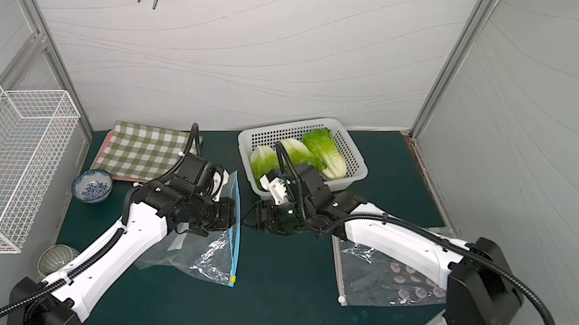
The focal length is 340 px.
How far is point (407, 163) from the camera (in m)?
1.17
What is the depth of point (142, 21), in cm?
94.5
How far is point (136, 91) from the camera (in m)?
1.13
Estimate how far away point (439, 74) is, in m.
1.08
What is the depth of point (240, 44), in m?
1.01
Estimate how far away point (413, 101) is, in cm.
116.7
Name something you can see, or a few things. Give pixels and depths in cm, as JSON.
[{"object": "blue white porcelain bowl", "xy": [93, 186], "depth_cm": 107.1}, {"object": "green checkered cloth", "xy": [135, 151], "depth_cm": 117.6}]
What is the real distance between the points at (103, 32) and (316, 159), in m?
0.72
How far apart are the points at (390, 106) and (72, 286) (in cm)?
110.5
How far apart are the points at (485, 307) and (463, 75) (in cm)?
80.3
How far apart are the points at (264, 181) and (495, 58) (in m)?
0.69
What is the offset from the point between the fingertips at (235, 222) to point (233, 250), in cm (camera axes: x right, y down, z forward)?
-0.5, 5.9, -2.1
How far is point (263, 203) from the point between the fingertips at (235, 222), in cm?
10.0
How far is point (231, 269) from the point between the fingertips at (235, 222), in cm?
10.3
